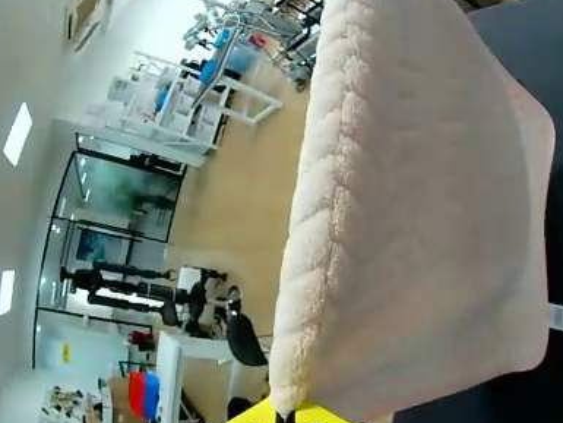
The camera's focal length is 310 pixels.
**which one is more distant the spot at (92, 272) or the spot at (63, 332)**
spot at (63, 332)

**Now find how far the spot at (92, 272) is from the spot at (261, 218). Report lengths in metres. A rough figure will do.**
1.5

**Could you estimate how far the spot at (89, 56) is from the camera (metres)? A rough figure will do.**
3.1

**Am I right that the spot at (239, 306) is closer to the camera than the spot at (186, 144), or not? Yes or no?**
Yes.

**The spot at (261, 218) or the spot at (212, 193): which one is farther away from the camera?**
spot at (212, 193)

